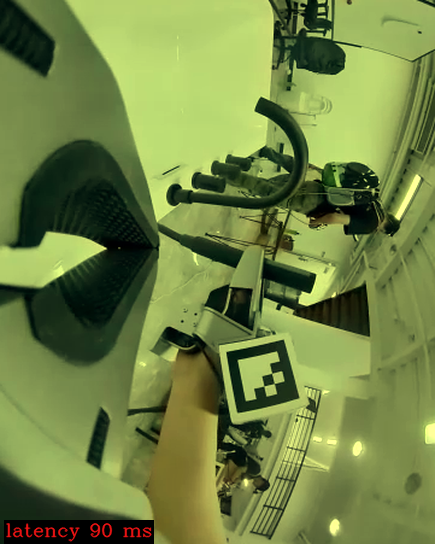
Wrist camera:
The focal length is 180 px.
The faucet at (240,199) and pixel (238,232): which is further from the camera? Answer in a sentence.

Pixel (238,232) is deeper.

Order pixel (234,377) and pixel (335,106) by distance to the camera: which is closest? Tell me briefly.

Closer: pixel (234,377)

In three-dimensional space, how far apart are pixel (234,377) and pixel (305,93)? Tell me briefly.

About 13.6 feet, straight-line.

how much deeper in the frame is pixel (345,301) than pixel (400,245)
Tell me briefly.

About 5.1 feet.

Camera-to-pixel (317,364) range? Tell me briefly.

About 10.0 feet.

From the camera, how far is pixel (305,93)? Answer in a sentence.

It's about 7.0 feet away.

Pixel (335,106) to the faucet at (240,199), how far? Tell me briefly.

Around 14.1 feet.

